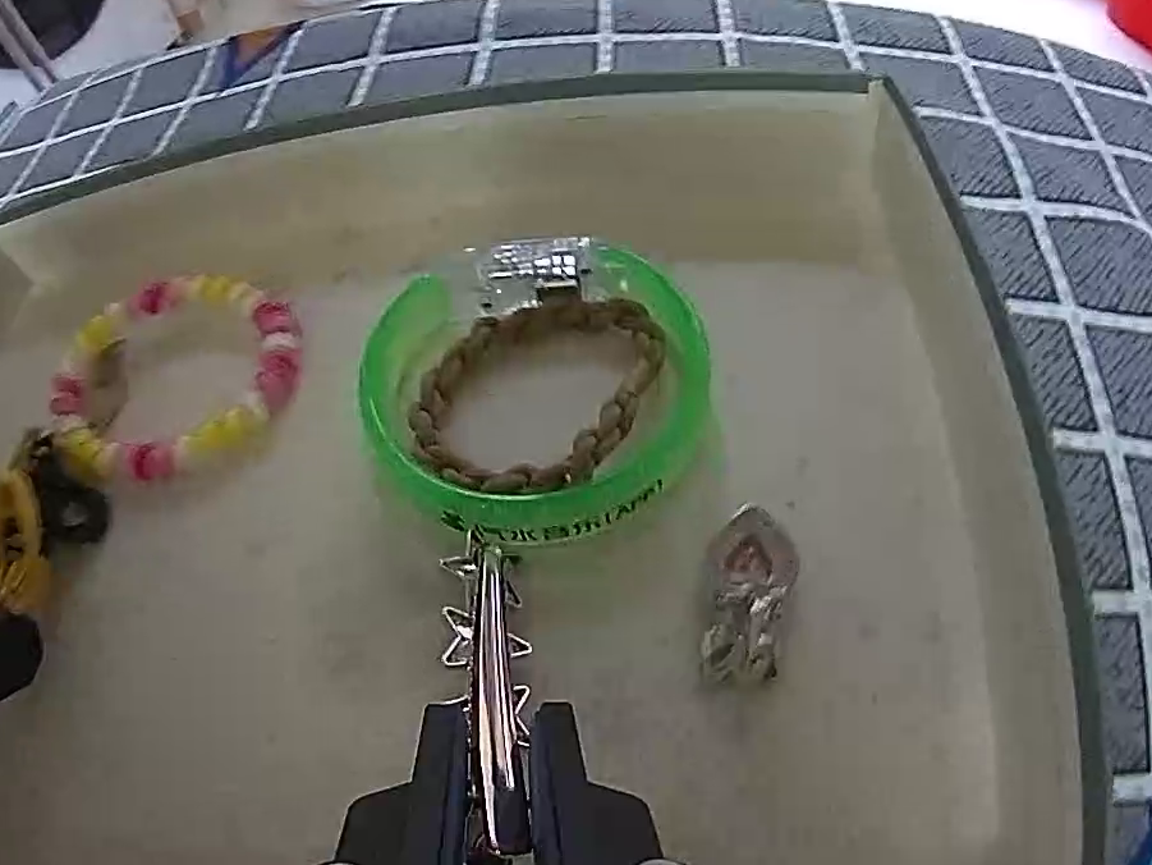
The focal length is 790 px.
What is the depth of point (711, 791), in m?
0.13
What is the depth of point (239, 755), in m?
0.15
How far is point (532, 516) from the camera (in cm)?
14.7
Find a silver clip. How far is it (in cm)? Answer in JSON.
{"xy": [756, 563], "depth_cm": 13.8}
